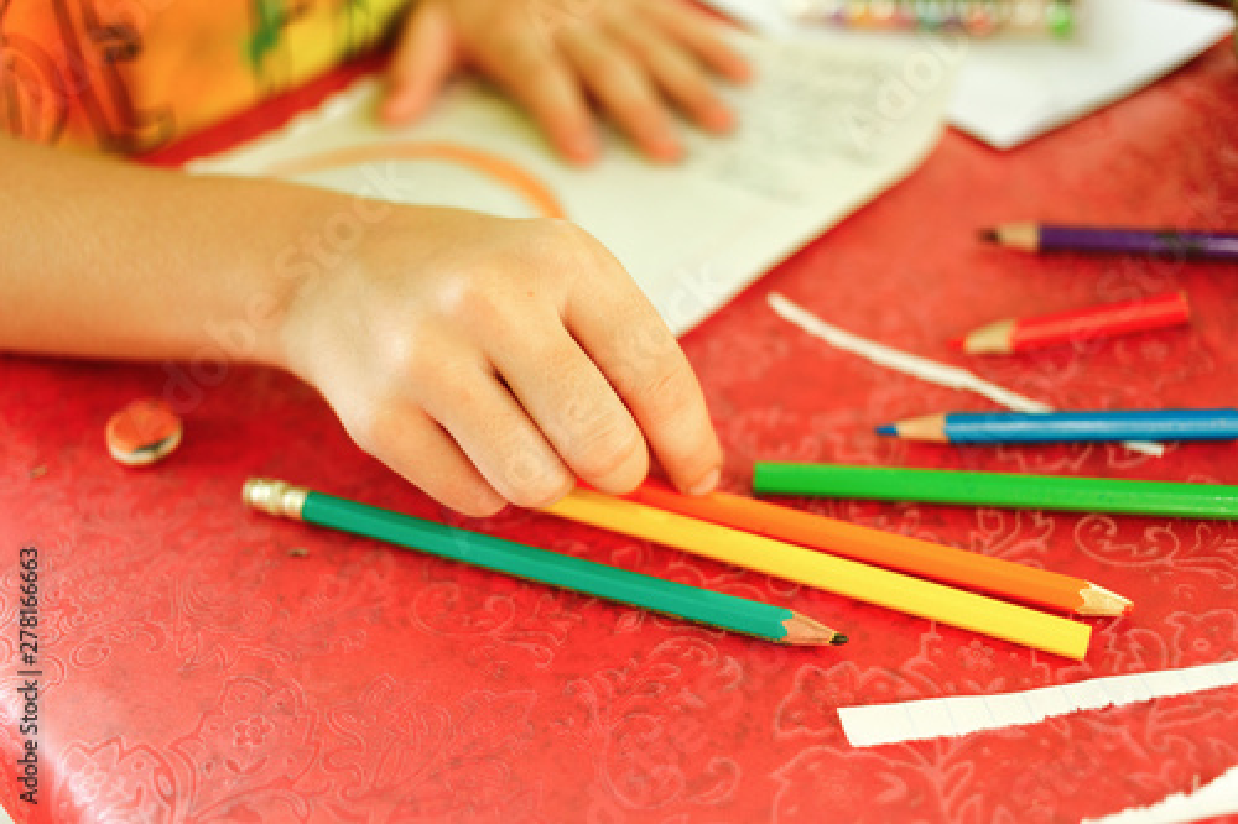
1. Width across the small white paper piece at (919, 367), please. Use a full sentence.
A grasp on the small white paper piece at (919, 367) requires a jaw opening of about 0.7 cm.
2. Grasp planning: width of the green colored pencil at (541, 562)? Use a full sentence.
The width of the green colored pencil at (541, 562) is 0.7 cm.
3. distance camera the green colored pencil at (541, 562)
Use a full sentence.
The green colored pencil at (541, 562) has a depth from the camera of 36.4 cm.
